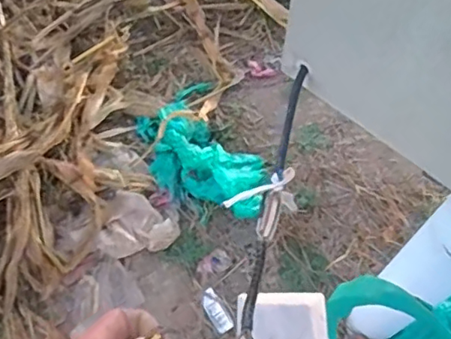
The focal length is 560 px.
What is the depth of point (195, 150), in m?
1.30
